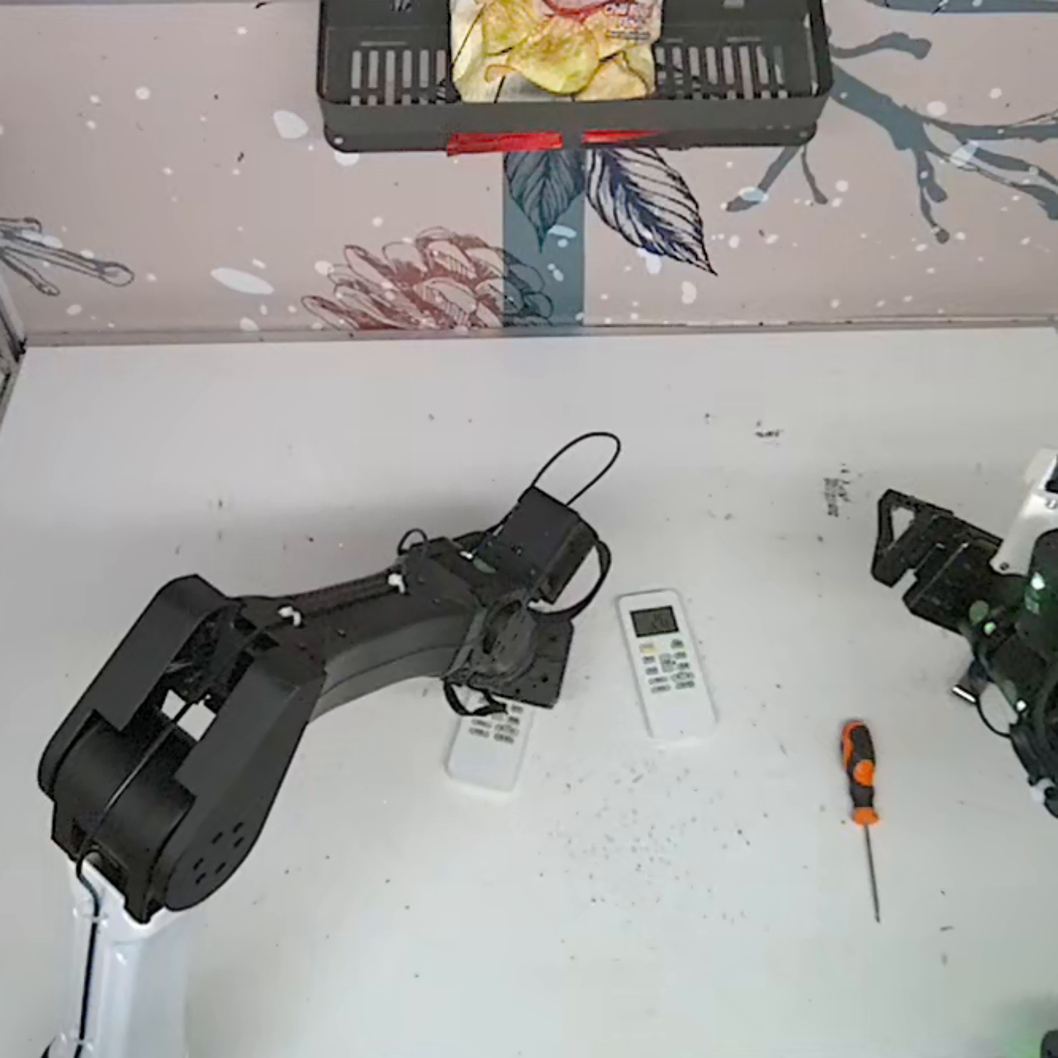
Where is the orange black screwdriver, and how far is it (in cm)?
(857, 749), 91.3 cm
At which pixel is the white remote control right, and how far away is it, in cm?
(675, 698), 94.9 cm
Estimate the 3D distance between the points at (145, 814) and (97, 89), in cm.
76.4
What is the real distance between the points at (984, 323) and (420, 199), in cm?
64.0
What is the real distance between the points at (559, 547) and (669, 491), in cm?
31.8
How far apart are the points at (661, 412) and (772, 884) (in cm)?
47.8
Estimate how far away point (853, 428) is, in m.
1.160
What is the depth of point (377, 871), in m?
0.877
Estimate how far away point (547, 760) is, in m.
0.927
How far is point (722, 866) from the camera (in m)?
0.878
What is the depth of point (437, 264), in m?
1.225
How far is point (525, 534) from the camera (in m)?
0.792
